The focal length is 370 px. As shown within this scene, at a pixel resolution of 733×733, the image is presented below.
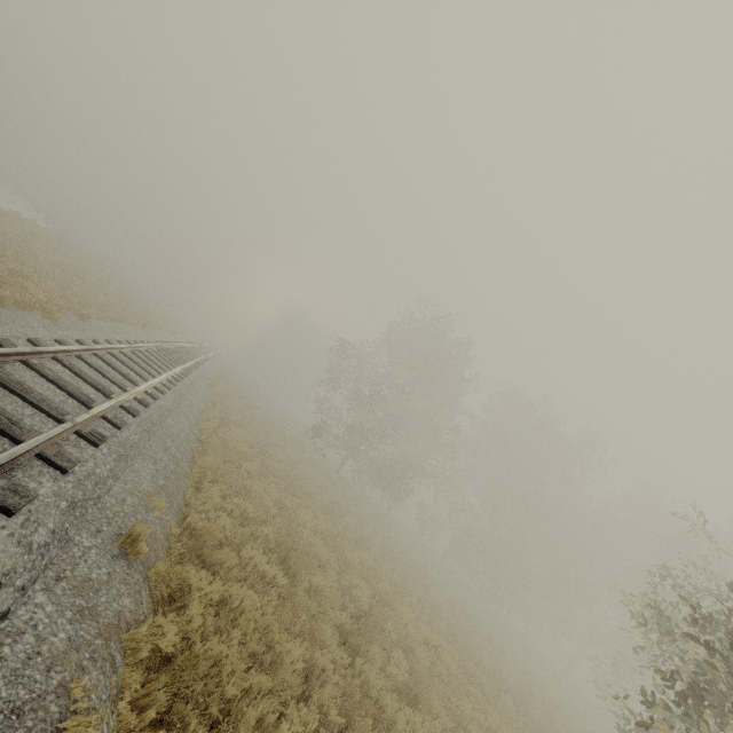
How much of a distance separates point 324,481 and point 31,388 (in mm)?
18930

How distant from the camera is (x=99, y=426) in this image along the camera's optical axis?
21.3 feet

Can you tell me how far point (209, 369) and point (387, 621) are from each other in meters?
24.0

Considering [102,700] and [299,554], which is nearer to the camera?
[102,700]

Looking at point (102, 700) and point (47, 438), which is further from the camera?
point (47, 438)

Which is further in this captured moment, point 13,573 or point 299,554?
point 299,554

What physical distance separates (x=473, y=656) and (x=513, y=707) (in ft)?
7.61

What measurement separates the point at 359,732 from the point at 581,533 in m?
33.7

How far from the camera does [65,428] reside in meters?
5.11

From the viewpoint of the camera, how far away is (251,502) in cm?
945

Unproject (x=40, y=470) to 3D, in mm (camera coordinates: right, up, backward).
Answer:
(-3928, -1249, -4418)

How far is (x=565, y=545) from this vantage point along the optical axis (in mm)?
33438

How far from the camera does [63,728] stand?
2584mm

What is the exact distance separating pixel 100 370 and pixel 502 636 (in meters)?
25.8

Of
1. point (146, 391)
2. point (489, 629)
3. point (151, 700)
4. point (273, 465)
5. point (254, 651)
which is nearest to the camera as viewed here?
point (151, 700)

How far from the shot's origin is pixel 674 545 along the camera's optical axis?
21953mm

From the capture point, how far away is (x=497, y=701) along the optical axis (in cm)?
1084

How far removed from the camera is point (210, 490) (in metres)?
8.63

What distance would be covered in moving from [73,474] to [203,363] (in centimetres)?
2432

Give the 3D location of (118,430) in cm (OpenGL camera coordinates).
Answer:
(-470, -120, -695)

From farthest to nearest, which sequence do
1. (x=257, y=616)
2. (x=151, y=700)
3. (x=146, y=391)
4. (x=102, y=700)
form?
(x=146, y=391) > (x=257, y=616) > (x=151, y=700) > (x=102, y=700)

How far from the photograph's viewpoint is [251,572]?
22.7 ft
